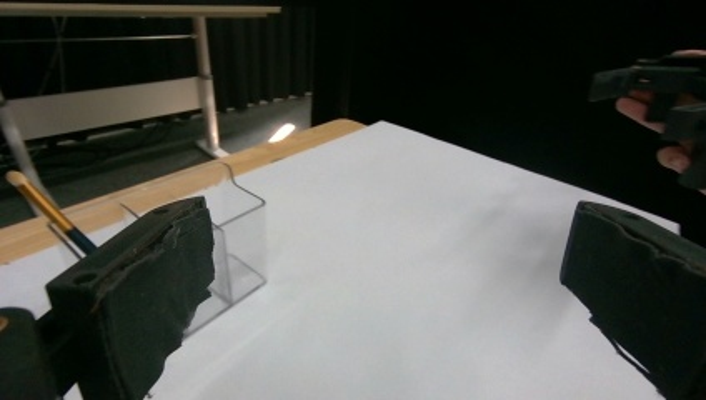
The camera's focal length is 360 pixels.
Looking at the surface at (313, 354) and the surface at (245, 119), the camera sits closer to the surface at (313, 354).
distance from the surface at (638, 315) to the surface at (167, 85) is roughly 1.87 m
Straight-line distance, the surface at (245, 119) to the surface at (59, 77): 0.99 m.
Depth-wise, of the surface at (478, 112) and the surface at (59, 77), the nearer is the surface at (478, 112).
